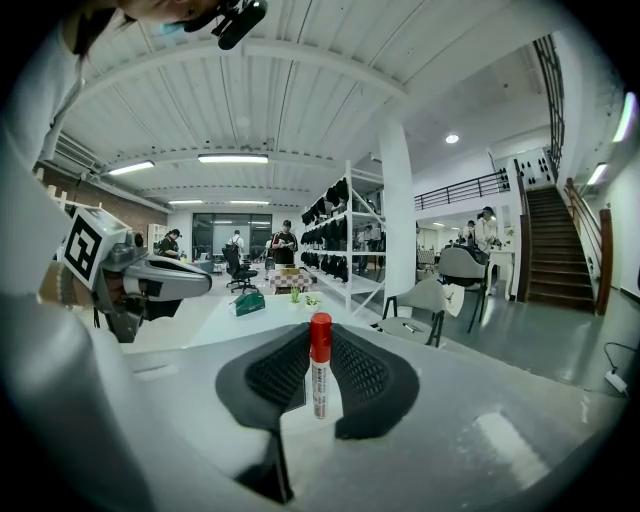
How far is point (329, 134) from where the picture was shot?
2006mm

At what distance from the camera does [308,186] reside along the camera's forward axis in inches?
158.87

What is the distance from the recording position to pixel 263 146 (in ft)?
7.285

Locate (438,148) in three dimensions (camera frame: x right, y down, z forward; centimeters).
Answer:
(434.3, -373.3, 406.6)

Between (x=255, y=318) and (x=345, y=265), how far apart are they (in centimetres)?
103.4

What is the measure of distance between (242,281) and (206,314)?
1.700 metres

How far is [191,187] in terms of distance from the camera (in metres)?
3.410

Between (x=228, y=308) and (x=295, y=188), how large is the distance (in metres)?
4.081

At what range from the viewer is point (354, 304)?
7.328 feet

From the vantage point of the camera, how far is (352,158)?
2353 mm

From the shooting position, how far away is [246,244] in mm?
4336

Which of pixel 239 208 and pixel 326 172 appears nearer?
pixel 326 172

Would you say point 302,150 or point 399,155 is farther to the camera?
point 302,150

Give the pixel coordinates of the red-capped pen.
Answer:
[318,369]

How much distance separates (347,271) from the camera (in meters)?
1.447

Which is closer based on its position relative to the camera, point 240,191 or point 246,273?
point 246,273

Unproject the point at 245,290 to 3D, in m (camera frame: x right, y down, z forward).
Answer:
(-1.772, 0.963, 3.288)

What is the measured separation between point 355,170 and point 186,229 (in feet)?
17.682
